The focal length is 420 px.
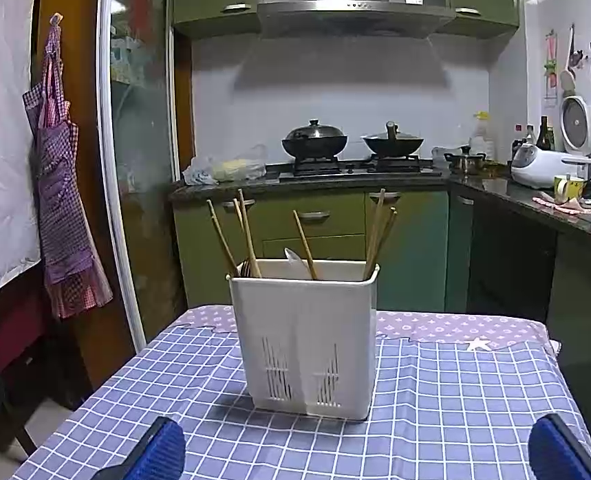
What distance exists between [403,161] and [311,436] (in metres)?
1.858

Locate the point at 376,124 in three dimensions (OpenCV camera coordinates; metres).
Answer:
(0.445, -0.667, 2.336)

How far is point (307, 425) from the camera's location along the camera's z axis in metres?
0.416

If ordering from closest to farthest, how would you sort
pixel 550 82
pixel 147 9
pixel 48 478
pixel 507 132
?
pixel 48 478, pixel 147 9, pixel 550 82, pixel 507 132

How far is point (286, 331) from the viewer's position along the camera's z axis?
1.334 feet

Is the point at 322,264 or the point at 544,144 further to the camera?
the point at 544,144

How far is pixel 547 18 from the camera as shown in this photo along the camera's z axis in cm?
167.6

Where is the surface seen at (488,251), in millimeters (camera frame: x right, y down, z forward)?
(725, 28, 1490)

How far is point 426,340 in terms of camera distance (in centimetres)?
56.9

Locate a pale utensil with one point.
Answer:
(294, 263)

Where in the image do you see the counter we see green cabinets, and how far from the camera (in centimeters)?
(327, 224), 192.8 centimeters

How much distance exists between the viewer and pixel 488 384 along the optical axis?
1.470 feet

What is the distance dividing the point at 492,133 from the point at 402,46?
2.413ft

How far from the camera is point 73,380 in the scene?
5.144 feet

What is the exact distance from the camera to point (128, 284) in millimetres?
1374

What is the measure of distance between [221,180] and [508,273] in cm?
139.6

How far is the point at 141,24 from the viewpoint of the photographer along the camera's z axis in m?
1.557

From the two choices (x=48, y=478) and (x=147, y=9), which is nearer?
(x=48, y=478)

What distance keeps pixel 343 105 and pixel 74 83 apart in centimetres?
148.5
